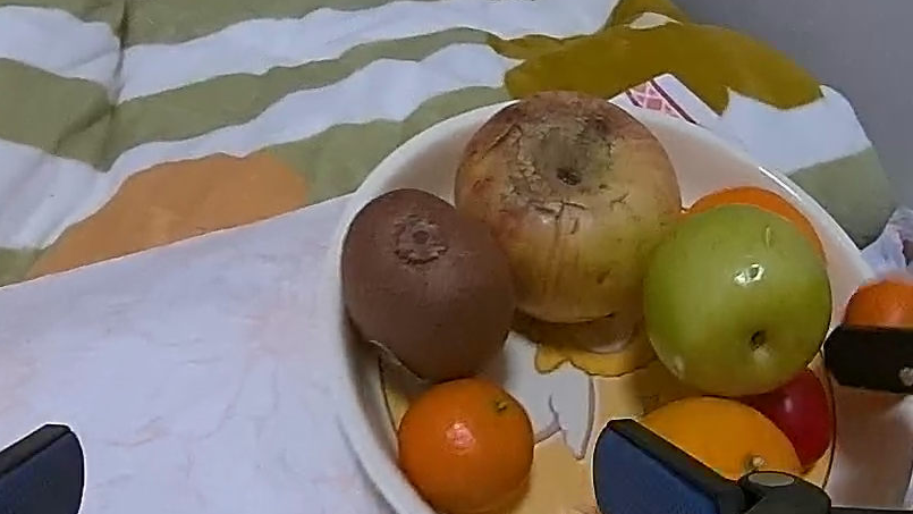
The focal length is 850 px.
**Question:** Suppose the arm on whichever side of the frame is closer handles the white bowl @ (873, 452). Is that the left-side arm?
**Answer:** No.

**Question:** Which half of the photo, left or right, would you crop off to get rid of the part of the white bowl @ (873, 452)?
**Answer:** Right.

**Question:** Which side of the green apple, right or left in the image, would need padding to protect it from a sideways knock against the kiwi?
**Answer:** Left.

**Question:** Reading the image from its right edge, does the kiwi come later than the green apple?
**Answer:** Yes.

